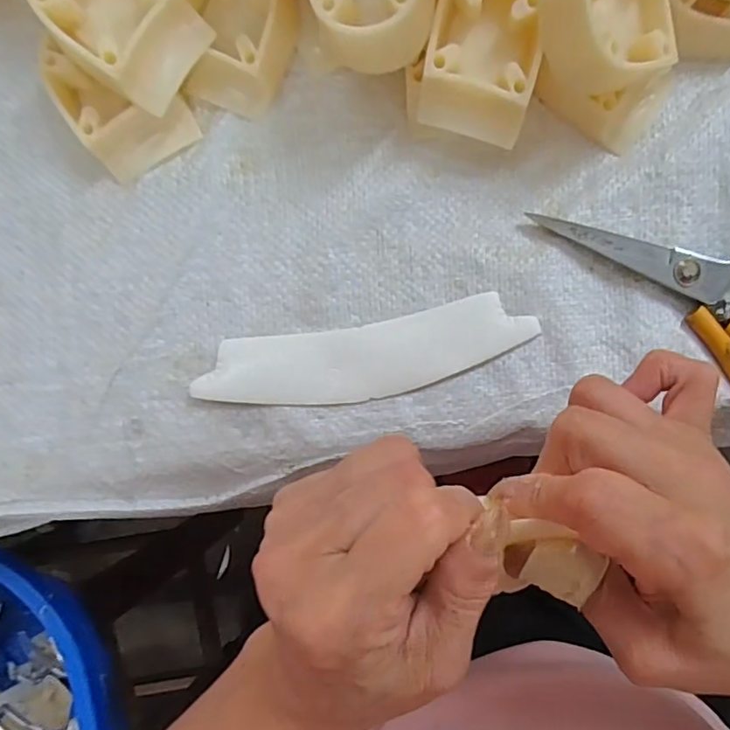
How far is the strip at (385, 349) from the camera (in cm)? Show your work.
Edges: (188, 391), (540, 326)
Actual span ~ 16.7 cm
Span in the image = sqrt((540 - 188)**2 + (391 - 326)**2) = 358 px
Focal length ~ 560 px
Depth = focal length * actual span / span in the image = 560 * 16.7 / 358 = 26.1 cm
